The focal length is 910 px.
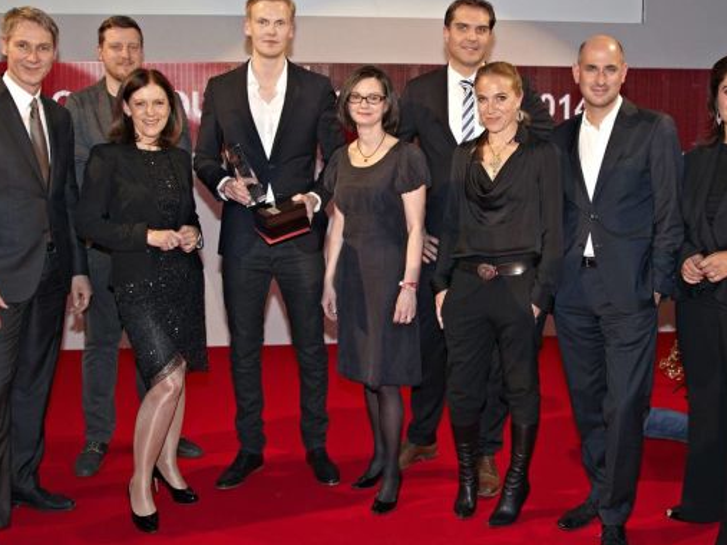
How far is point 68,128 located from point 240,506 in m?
1.71

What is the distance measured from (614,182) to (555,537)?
1375mm

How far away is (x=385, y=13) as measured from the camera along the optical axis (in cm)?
666

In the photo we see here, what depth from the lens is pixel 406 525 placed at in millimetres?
3620

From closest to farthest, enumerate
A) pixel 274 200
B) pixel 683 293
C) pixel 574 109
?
1. pixel 683 293
2. pixel 274 200
3. pixel 574 109

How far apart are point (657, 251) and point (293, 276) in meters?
1.57

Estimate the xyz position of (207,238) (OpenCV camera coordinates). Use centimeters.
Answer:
(-118, -25, 687)

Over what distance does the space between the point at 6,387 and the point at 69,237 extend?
677 millimetres

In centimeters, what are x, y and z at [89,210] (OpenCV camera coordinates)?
(-105, -24, 350)

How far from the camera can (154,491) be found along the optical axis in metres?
3.96

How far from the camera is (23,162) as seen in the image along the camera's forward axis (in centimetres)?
331

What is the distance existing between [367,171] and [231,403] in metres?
2.27

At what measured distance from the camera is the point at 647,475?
4199 mm

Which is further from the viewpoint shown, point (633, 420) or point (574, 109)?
point (574, 109)

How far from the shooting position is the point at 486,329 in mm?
3454

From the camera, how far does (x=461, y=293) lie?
136 inches

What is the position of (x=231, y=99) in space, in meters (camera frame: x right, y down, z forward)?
(-0.58, -0.75, 3.98)

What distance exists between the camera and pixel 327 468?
4107mm

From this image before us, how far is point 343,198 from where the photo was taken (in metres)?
3.68

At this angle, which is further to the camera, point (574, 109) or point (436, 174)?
point (574, 109)

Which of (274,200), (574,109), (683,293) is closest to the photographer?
(683,293)

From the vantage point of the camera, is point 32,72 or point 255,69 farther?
point 255,69

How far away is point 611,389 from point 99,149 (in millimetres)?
2138
